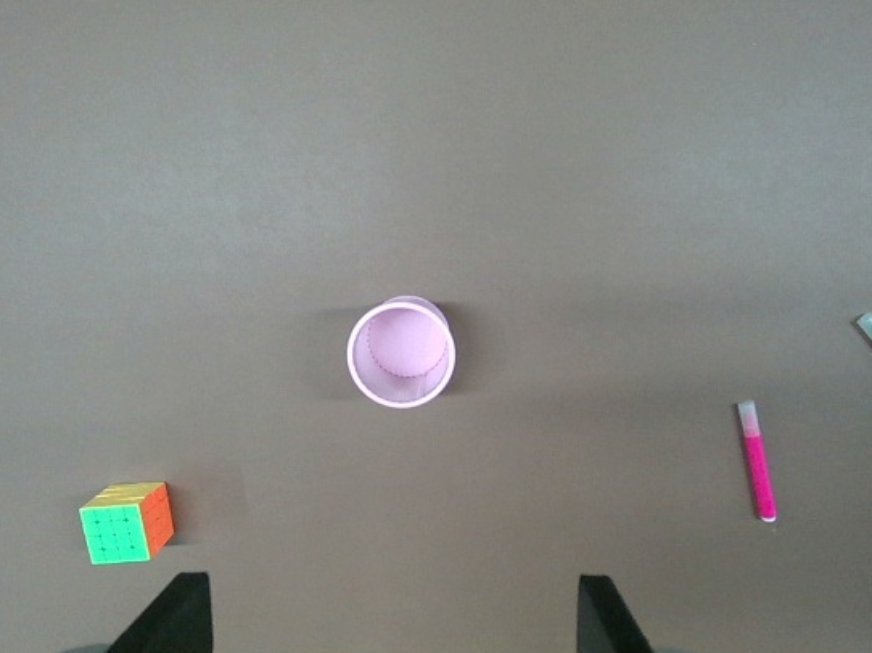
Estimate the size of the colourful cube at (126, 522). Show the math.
Actual size: about 7.7 cm
Edges: (124, 485), (130, 561)
Apparent size = sqrt((130 - 124)^2 + (561 - 485)^2) = 76 px
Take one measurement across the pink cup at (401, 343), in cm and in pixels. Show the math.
Actual size: about 9.7 cm
Edges: (401, 296), (401, 407)
Apparent size = 407 - 296 = 111 px
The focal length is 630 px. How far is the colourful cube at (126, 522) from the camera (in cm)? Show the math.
Depth = focal length * actual size / apparent size = 630 * 7.7 / 76 = 63.8 cm
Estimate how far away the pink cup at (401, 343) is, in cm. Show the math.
Depth = focal length * actual size / apparent size = 630 * 9.7 / 111 = 55.1 cm
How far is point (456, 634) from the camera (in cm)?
68.3
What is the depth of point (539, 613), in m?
0.676
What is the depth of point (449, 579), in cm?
66.9
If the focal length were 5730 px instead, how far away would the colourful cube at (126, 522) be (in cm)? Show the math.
Depth = focal length * actual size / apparent size = 5730 * 7.7 / 76 = 580.5 cm
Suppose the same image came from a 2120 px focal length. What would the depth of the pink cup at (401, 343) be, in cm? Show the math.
Depth = focal length * actual size / apparent size = 2120 * 9.7 / 111 = 185.3 cm
